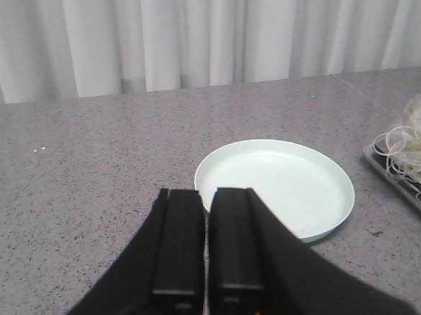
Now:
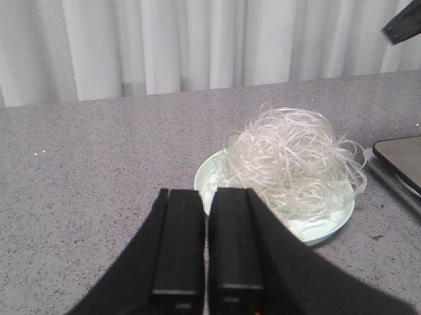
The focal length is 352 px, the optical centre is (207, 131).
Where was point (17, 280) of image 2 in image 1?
[17, 276]
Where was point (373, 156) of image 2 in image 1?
[373, 153]
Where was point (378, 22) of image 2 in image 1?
[378, 20]
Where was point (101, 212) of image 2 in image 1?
[101, 208]
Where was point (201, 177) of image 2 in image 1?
[202, 174]
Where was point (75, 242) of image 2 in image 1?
[75, 238]
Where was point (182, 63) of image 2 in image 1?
[182, 60]
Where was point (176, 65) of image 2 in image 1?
[176, 61]
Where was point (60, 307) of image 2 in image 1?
[61, 303]
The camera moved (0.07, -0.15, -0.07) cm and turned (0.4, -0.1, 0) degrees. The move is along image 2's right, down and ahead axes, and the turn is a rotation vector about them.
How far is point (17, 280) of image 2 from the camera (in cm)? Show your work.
Same point in image 1: (17, 276)
Lens distortion: small
With the camera's turn undone = (17, 276) rotated by (-0.4, 0.1, 0) degrees = (17, 279)
Shift in y = 279 − 280 = -1 px, too small to triangulate
Depth by eye ≈ 33.1 cm
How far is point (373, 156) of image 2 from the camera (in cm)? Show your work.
Same point in image 1: (373, 153)
Lens distortion: small
With the camera's turn undone = (373, 153) rotated by (-0.4, 0.1, 0) degrees = (374, 155)
Shift in x = 374 − 373 = 1 px, too small to triangulate
Depth by eye ≈ 46.0 cm
